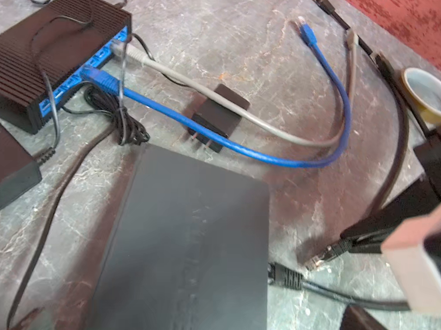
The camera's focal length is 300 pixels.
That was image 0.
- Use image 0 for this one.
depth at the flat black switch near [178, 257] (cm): 18
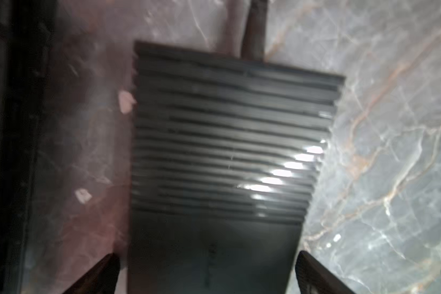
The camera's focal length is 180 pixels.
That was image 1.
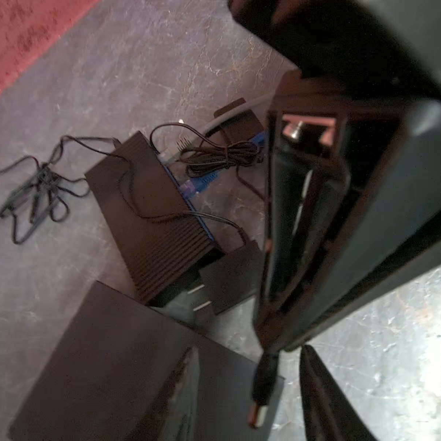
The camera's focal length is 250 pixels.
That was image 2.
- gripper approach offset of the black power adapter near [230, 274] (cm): 9
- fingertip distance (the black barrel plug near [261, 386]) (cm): 1
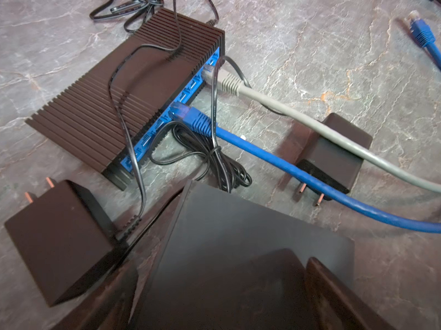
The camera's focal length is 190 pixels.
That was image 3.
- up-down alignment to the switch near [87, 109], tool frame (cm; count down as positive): -6
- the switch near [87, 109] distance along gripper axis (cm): 6
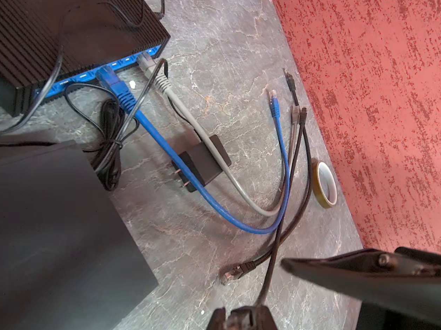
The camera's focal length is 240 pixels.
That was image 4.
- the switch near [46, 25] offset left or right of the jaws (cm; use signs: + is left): 12
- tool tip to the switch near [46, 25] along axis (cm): 11
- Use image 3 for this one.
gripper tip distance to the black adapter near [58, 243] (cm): 8
